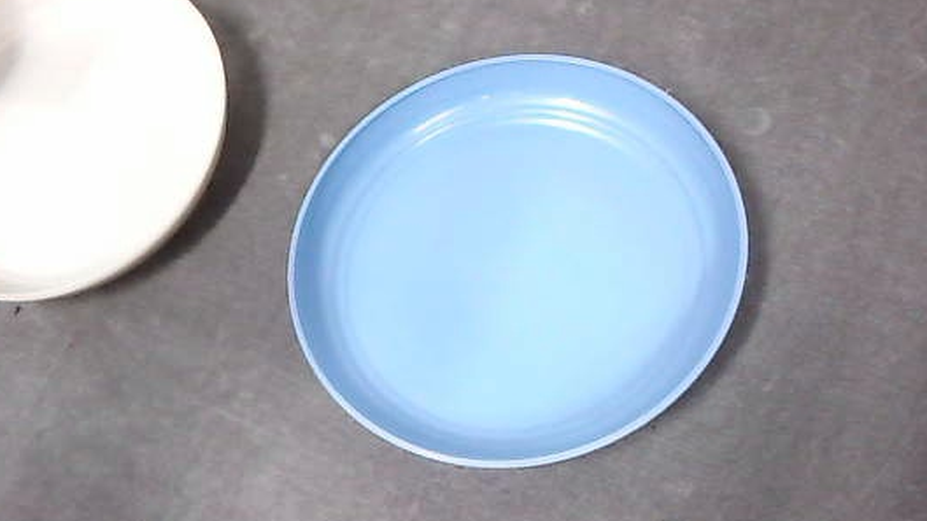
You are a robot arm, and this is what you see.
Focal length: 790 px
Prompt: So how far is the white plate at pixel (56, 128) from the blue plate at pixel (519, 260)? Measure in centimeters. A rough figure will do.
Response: 28 centimeters.

